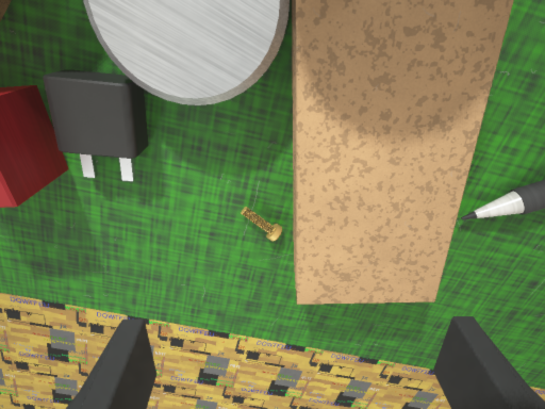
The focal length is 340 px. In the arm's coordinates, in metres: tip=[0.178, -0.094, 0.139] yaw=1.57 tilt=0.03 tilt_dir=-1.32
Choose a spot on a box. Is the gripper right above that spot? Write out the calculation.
Box: pixel (384, 140)
Going straight down, the gripper lands at: (287, 175)
Offset right in the picture: about 0.041 m
Offset up in the picture: about 0.038 m
Picture right, in the arm's axes = (cos(yaw), sin(yaw)) = (cos(1.57), sin(1.57)) = (0.001, 1.000)
Picture up, in the arm's axes = (-sin(yaw), cos(yaw)) = (-1.000, 0.001)
Move = offset right * picture right + offset up * picture up = 0.041 * (0.001, 1.000) + 0.038 * (-1.000, 0.001) = (-0.038, 0.041) m
New position = tip + move = (0.178, -0.094) + (-0.038, 0.041) = (0.140, -0.053) m
Distance to move = sqrt((-0.038)^2 + 0.041^2) = 0.056 m
Lined up (within 0.02 m)? 0.056 >= 0.02, so no
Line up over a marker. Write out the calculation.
Marker: pixel (513, 202)
Going straight down, the gripper lands at: (287, 175)
Offset right in the picture: about 0.135 m
Offset up in the picture: about -0.010 m
Picture right, in the arm's axes = (cos(yaw), sin(yaw)) = (cos(1.57), sin(1.57)) = (0.001, 1.000)
Picture up, in the arm's axes = (-sin(yaw), cos(yaw)) = (-1.000, 0.001)
Move = offset right * picture right + offset up * picture up = 0.135 * (0.001, 1.000) + (-0.010) * (-1.000, 0.001) = (0.010, 0.135) m
New position = tip + move = (0.178, -0.094) + (0.010, 0.135) = (0.188, 0.041) m
Distance to move = sqrt(0.010^2 + 0.135^2) = 0.135 m
Already lined up (within 0.02 m)? 0.135 >= 0.02, so no
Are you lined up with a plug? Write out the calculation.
Plug: pixel (98, 117)
Going straight down, the gripper lands at: (287, 175)
Offset right in the picture: about -0.097 m
Offset up in the picture: about 0.041 m
Picture right, in the arm's axes = (cos(yaw), sin(yaw)) = (cos(1.57), sin(1.57)) = (0.001, 1.000)
Picture up, in the arm's axes = (-sin(yaw), cos(yaw)) = (-1.000, 0.001)
Move = offset right * picture right + offset up * picture up = -0.097 * (0.001, 1.000) + 0.041 * (-1.000, 0.001) = (-0.041, -0.097) m
New position = tip + move = (0.178, -0.094) + (-0.041, -0.097) = (0.137, -0.191) m
Distance to move = sqrt((-0.041)^2 + (-0.097)^2) = 0.105 m
Lined up (within 0.02 m)? 0.105 >= 0.02, so no
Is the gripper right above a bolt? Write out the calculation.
Bolt: pixel (263, 224)
Going straight down, the gripper lands at: (287, 175)
Offset right in the picture: about -0.015 m
Offset up in the picture: about -0.031 m
Picture right, in the arm's axes = (cos(yaw), sin(yaw)) = (cos(1.57), sin(1.57)) = (0.001, 1.000)
Picture up, in the arm's axes = (-sin(yaw), cos(yaw)) = (-1.000, 0.001)
Move = offset right * picture right + offset up * picture up = -0.015 * (0.001, 1.000) + (-0.031) * (-1.000, 0.001) = (0.031, -0.015) m
New position = tip + move = (0.178, -0.094) + (0.031, -0.015) = (0.209, -0.109) m
Distance to move = sqrt(0.031^2 + (-0.015)^2) = 0.034 m
Lined up (within 0.02 m)? 0.034 >= 0.02, so no
